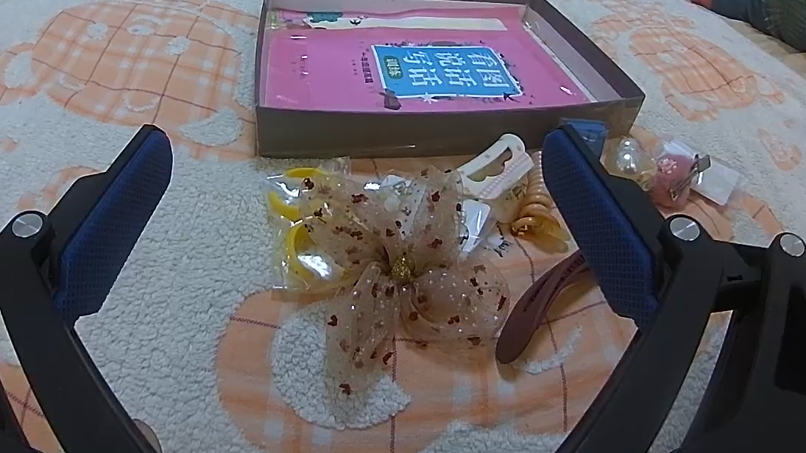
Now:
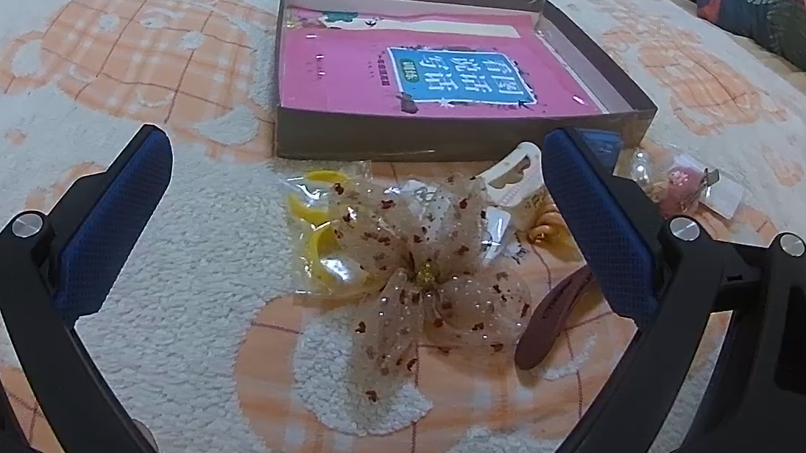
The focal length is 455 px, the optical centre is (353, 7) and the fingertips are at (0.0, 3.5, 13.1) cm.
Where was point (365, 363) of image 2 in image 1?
[339, 356]
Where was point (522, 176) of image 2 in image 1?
[503, 168]
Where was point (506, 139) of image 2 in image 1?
[490, 131]
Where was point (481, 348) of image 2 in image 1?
[459, 342]
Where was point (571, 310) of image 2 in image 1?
[552, 302]
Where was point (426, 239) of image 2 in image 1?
[399, 233]
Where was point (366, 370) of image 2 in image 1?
[341, 363]
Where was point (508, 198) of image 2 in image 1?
[488, 190]
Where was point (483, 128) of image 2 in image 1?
[468, 121]
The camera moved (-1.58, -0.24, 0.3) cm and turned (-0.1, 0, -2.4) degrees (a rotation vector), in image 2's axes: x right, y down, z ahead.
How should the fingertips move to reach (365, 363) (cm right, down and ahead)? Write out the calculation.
In image 1: (339, 356)
Lens distortion: too large to triangulate
Depth by eye ≈ 13.8 cm
Right of the camera ≈ 0.5 cm
Down from the camera ≈ 14.0 cm
Offset = (right, down, depth) − fingertips = (0.5, 14.0, 13.8) − (0.0, 3.5, 13.1) = (0.5, 10.5, 0.7) cm
Between the fingers? no
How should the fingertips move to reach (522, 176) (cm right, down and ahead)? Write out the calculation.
In image 1: (503, 168)
Lens distortion: too large to triangulate
Depth by eye ≈ 24.7 cm
Right of the camera ≈ 10.1 cm
Down from the camera ≈ 10.2 cm
Offset = (right, down, depth) − fingertips = (10.1, 10.2, 24.7) − (0.0, 3.5, 13.1) = (10.1, 6.7, 11.6) cm
Between the fingers? no
